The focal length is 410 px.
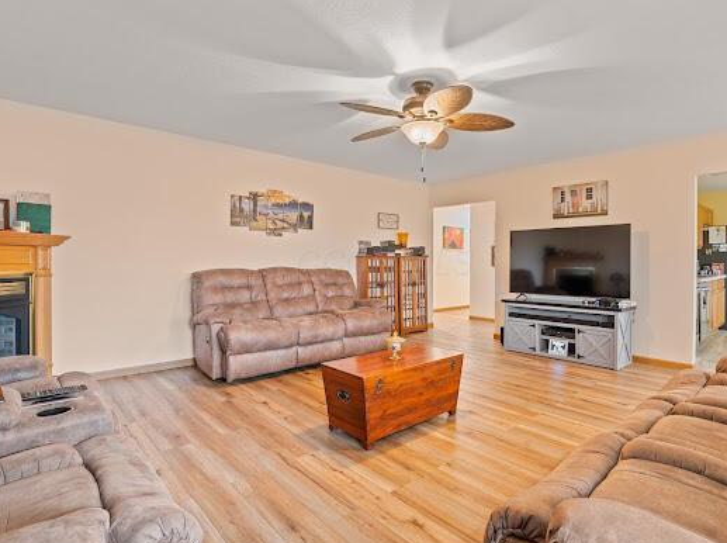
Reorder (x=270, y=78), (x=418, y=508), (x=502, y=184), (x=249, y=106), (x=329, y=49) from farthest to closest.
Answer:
1. (x=502, y=184)
2. (x=249, y=106)
3. (x=270, y=78)
4. (x=329, y=49)
5. (x=418, y=508)

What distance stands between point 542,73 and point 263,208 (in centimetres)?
351

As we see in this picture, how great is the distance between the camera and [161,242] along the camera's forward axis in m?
4.45

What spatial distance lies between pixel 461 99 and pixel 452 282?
22.5 ft

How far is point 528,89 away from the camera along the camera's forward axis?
9.99 ft

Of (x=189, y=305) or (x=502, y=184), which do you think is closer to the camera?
(x=189, y=305)

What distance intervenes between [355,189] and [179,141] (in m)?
2.49

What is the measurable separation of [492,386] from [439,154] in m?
2.84

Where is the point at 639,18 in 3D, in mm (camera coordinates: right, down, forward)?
(1490, -1364, 2115)

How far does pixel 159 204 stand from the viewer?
14.5 ft

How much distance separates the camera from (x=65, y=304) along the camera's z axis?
392 centimetres

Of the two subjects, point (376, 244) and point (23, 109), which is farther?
point (376, 244)

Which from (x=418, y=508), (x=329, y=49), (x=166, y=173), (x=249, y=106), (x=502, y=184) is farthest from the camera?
(x=502, y=184)

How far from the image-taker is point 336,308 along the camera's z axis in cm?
521

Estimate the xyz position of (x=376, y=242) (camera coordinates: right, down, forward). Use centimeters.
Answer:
(21, -46, 648)

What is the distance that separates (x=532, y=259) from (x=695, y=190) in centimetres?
184

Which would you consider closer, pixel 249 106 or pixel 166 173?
pixel 249 106

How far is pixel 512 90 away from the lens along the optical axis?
3.07 m

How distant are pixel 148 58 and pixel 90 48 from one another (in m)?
0.31

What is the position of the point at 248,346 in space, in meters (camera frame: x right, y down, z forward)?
(-1.07, 0.70, 3.93)

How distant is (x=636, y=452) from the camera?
1395 millimetres

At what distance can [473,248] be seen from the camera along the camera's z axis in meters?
8.00

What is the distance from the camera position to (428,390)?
2.88 m
